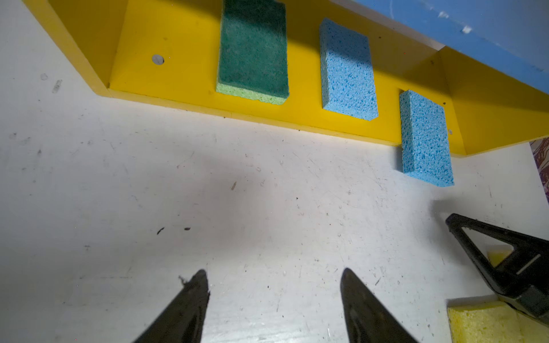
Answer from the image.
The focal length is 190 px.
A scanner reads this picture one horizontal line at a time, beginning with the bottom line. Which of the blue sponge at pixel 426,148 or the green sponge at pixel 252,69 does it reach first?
The blue sponge

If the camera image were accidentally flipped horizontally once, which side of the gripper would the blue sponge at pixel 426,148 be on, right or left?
Left

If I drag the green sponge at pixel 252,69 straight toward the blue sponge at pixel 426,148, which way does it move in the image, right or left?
Right

